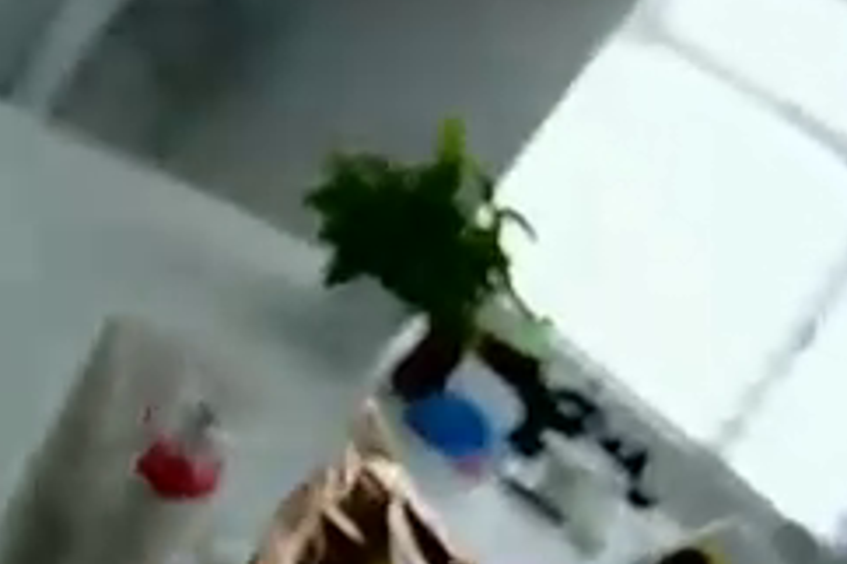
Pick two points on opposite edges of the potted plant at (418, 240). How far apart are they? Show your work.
True size ~ 32.1 cm
Edge pixels: (364, 155), (475, 329)
Size in the image = sqrt((475 - 364)**2 + (329 - 155)**2) = 206 px
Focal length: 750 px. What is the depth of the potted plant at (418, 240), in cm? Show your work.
Distance from the camera = focal length * true size / size in the image = 750 * 32.1 / 206 = 116.9 cm
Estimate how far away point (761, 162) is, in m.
2.196
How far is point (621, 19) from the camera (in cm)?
245.4
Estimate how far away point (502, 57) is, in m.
2.607
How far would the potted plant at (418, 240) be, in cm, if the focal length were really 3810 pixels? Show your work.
Distance from the camera = focal length * true size / size in the image = 3810 * 32.1 / 206 = 593.7 cm
